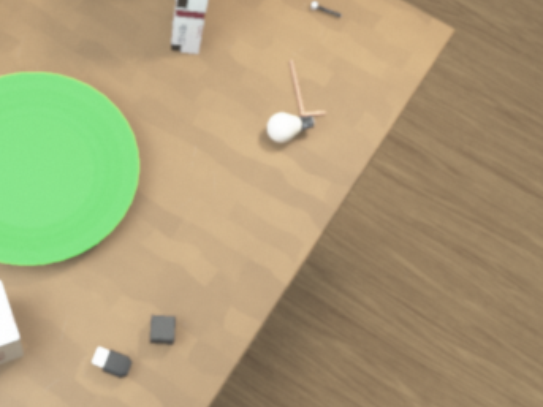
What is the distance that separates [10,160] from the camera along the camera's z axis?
1.025m

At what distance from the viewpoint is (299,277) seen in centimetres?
195.2

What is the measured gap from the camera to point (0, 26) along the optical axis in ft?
3.616

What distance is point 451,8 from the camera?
2317 mm

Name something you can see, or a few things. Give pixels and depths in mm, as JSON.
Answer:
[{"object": "block", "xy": [162, 330], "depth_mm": 959}]

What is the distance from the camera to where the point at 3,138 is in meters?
1.035
